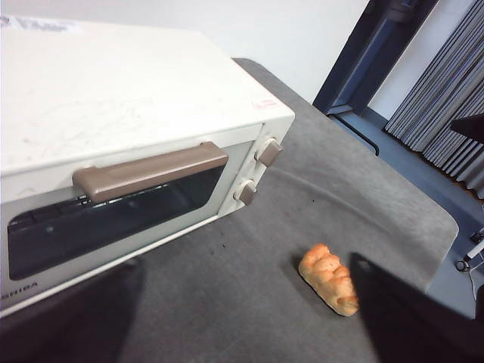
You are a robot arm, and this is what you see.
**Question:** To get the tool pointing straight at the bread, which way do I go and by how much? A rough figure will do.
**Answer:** right 0.10 metres and down 0.22 metres

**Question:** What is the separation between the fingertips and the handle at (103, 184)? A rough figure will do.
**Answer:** approximately 0.16 metres

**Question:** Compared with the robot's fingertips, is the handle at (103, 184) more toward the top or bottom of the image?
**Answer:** top

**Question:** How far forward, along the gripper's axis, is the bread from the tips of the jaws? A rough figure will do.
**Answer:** approximately 0.31 metres

